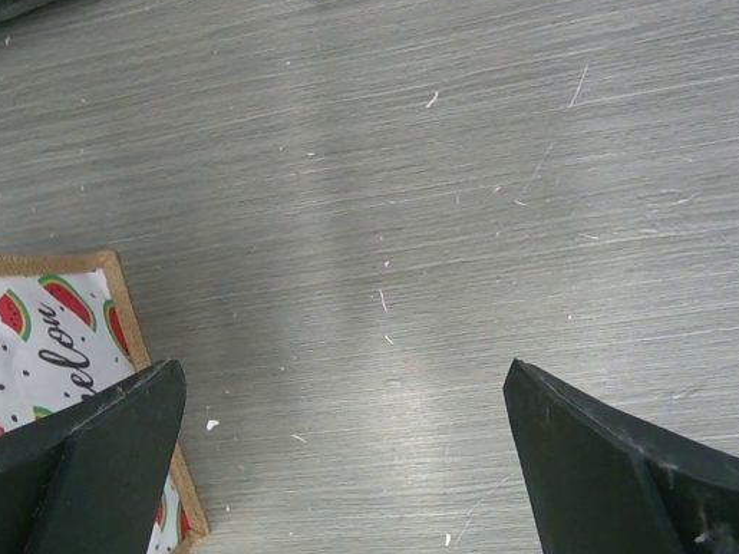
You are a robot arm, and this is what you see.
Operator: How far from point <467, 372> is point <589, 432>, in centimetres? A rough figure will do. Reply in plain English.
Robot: Measured point to point, point <589, 432> and point <467, 372> are 28 centimetres apart.
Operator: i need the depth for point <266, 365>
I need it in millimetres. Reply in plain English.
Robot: The estimated depth of point <266, 365> from the camera is 393 millimetres.
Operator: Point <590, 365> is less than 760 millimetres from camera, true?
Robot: yes
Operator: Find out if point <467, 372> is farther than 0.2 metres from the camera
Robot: yes
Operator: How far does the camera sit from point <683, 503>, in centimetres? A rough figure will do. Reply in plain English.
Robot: The depth of point <683, 503> is 7 centimetres.
